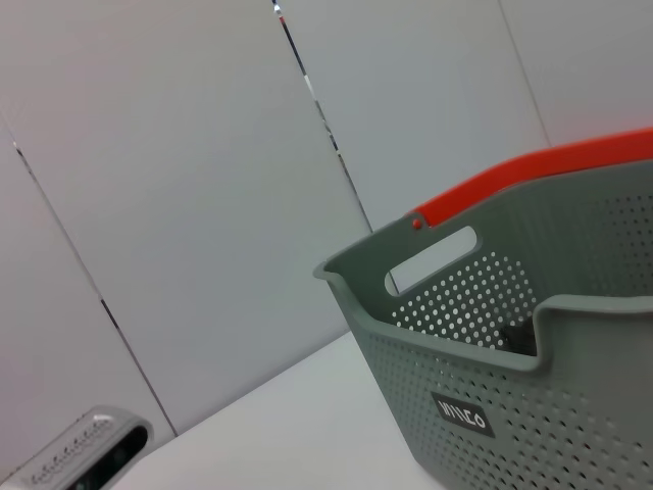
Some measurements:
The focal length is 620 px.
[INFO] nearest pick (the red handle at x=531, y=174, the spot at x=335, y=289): The spot at x=335, y=289.
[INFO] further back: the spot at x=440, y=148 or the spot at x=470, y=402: The spot at x=440, y=148.
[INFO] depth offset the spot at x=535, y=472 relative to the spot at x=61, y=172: -0.445 metres.
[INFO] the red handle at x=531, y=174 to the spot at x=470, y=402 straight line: 0.296 metres.
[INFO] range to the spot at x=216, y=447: 0.756 metres.
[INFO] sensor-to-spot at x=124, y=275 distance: 0.829 metres.
